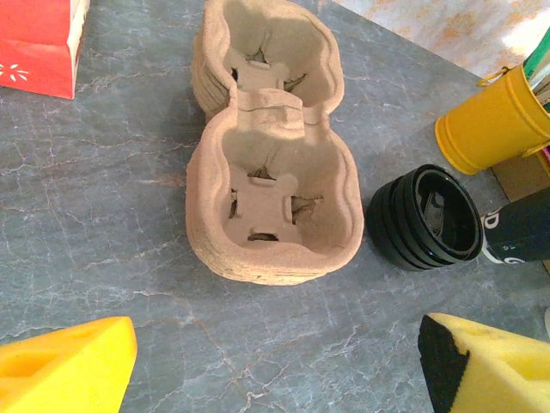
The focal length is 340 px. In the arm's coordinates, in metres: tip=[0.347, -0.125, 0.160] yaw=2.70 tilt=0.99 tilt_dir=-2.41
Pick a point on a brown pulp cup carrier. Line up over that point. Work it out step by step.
Brown pulp cup carrier: pixel (271, 206)
Going straight down, the gripper lands at: (160, 348)
Error right in the picture: about 0.057 m
Error up in the picture: about 0.092 m
Picture right, in the arm's axes = (cos(yaw), sin(yaw)) = (cos(2.70), sin(2.70)) = (-0.904, 0.427)
Picture up, in the arm's axes = (-sin(yaw), cos(yaw)) = (-0.427, -0.904)
Move = error right * picture right + error up * picture up = 0.057 * (-0.904, 0.427) + 0.092 * (-0.427, -0.904) = (-0.091, -0.059) m
Target = tip + move = (0.347, -0.125) + (-0.091, -0.059) = (0.256, -0.184) m
Length of the move = sqrt((-0.091)^2 + (-0.059)^2) = 0.108 m
Lined up to begin with (within 0.02 m)? 0.108 >= 0.02, so no
